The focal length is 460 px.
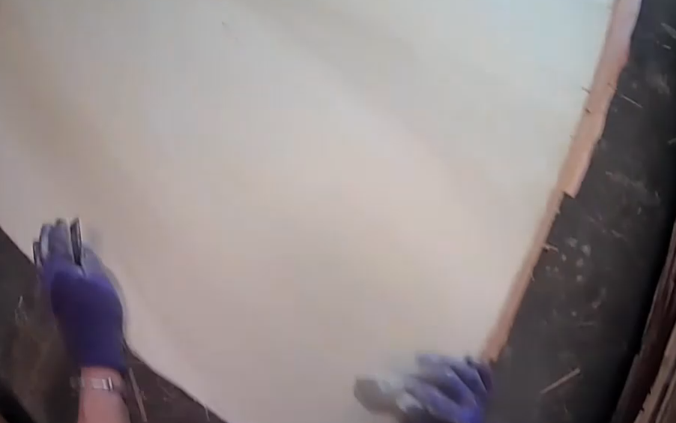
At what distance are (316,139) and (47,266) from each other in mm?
326

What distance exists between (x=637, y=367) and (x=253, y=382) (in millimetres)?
1090

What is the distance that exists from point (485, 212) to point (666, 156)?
4.627 ft

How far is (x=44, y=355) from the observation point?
55.70 inches

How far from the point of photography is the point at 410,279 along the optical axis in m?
0.41

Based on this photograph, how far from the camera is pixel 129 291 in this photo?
1.445ft

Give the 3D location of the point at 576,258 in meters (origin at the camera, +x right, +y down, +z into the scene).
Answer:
(0.746, 0.148, 1.308)

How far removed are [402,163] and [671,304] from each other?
1.02 meters

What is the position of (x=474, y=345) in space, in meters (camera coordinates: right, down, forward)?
(0.123, 0.124, 0.398)

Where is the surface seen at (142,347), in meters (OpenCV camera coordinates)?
(-0.200, 0.136, 0.422)

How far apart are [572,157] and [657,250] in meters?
1.11

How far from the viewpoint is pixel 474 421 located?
33.6cm

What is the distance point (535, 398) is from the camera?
1276 mm

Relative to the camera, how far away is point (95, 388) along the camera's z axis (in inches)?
14.77

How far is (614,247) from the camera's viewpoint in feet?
4.20

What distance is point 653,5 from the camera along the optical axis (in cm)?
159.7

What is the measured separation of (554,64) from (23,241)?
699mm

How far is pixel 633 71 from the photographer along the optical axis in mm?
1530
